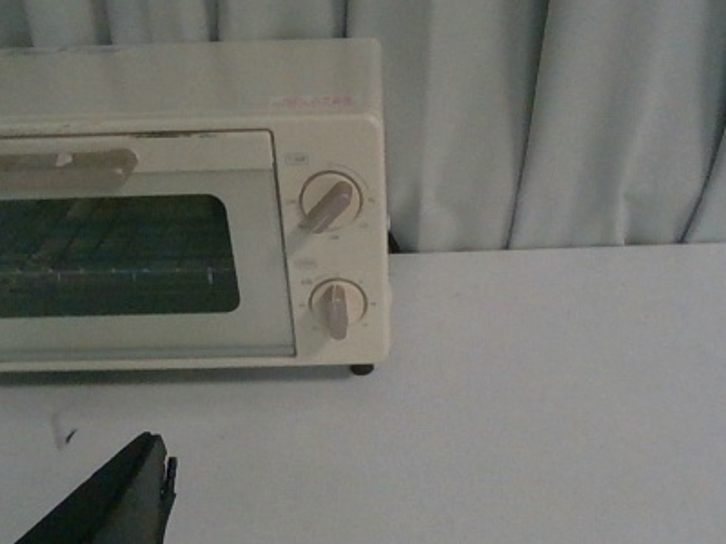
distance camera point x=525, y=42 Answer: 54.6 cm
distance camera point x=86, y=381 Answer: 51.4 cm
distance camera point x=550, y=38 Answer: 53.3 cm
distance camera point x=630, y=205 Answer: 62.6 cm
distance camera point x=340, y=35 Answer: 53.6 cm
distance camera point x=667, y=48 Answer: 54.5 cm
